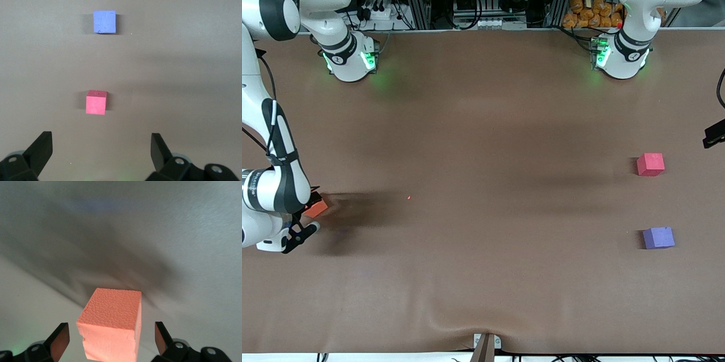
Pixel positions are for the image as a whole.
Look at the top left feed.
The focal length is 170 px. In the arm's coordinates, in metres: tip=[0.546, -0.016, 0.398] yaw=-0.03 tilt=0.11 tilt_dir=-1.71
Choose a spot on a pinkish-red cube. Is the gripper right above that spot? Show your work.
Pinkish-red cube: pixel (96, 102)
Going straight down, the gripper lands at: (110, 73)
Offset right in the picture ~ -0.045 m
Offset up in the picture ~ -0.080 m
Picture right, in the arm's axes = (cos(yaw), sin(yaw)) = (cos(-0.03), sin(-0.03)) = (1.000, -0.030)
Picture up, in the arm's axes = (-sin(yaw), cos(yaw)) = (0.030, 1.000)
Move = offset right * picture right + offset up * picture up = -0.045 * (1.000, -0.030) + (-0.080) * (0.030, 1.000) = (-0.047, -0.079) m
Goal = tip + move = (0.546, -0.016) + (-0.047, -0.079) = (0.499, -0.095) m
Distance to move = sqrt((-0.047)**2 + (-0.079)**2) = 0.092 m
Lined up (within 0.02 m)? 0.092 >= 0.02, so no
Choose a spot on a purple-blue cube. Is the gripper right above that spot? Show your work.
Purple-blue cube: pixel (105, 22)
Going straight down, the gripper lands at: (110, 73)
Offset right in the picture ~ -0.011 m
Offset up in the picture ~ 0.157 m
Picture right, in the arm's axes = (cos(yaw), sin(yaw)) = (cos(-0.03), sin(-0.03)) = (1.000, -0.030)
Picture up, in the arm's axes = (-sin(yaw), cos(yaw)) = (0.030, 1.000)
Move = offset right * picture right + offset up * picture up = -0.011 * (1.000, -0.030) + 0.157 * (0.030, 1.000) = (-0.006, 0.157) m
Goal = tip + move = (0.546, -0.016) + (-0.006, 0.157) = (0.540, 0.141) m
Distance to move = sqrt((-0.006)**2 + 0.157**2) = 0.157 m
Lined up (within 0.02 m)? 0.157 >= 0.02, so no
